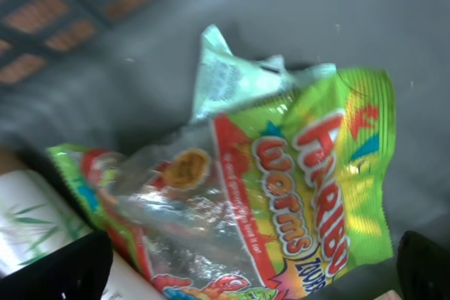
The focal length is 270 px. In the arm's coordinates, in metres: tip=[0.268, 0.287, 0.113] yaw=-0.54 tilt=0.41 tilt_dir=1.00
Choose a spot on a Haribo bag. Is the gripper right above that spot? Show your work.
Haribo bag: at (251, 198)
Spot straight below the gripper: (248, 217)
Error right in the picture ~ 0.001 m
Error up in the picture ~ 0.010 m
Picture right, in the arm's axes = (cos(yaw), sin(yaw)) = (cos(-0.54), sin(-0.54)) = (0.858, -0.514)
Picture up, in the arm's axes = (-sin(yaw), cos(yaw)) = (0.514, 0.858)
Move = error right * picture right + error up * picture up = 0.001 * (0.858, -0.514) + 0.010 * (0.514, 0.858) = (0.006, 0.008) m
Target = tip + move = (0.268, 0.287) + (0.006, 0.008) = (0.274, 0.295) m
Length of the move = sqrt(0.006**2 + 0.008**2) = 0.010 m
Lined up (within 0.02 m)? 0.010 < 0.02, so yes
